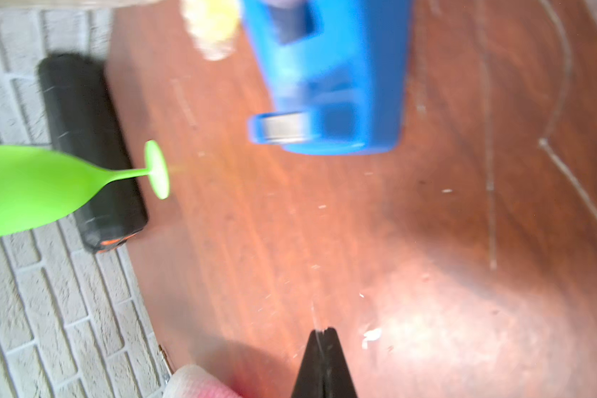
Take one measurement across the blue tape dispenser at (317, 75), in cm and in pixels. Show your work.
True size ~ 5.8 cm
Edge pixels: (262, 75), (405, 75)
Size in pixels = 405 - 262 = 143 px
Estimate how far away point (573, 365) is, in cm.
7.9
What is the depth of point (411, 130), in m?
0.096
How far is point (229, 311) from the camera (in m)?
0.268
